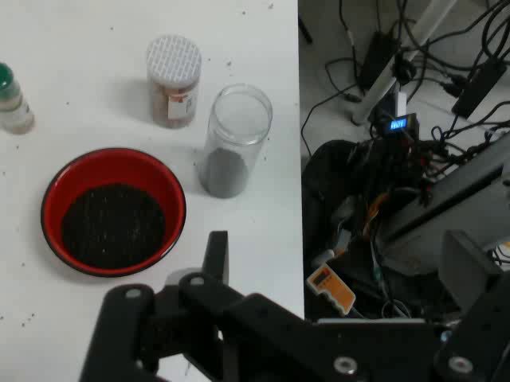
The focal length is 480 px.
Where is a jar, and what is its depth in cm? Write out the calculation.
Pixel: (174, 59)
Edges: (148, 81), (198, 81)
Apparent size = 198 - 148 = 50 px
Actual size ≈ 6.0 cm
Depth = focal length * actual size / apparent size = 480 * 6.0 / 50 = 57.6 cm
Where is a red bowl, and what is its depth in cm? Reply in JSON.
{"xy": [107, 166], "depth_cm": 58.5}
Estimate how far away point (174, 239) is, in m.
0.546
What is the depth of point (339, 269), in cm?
98.8
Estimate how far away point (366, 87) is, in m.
1.401
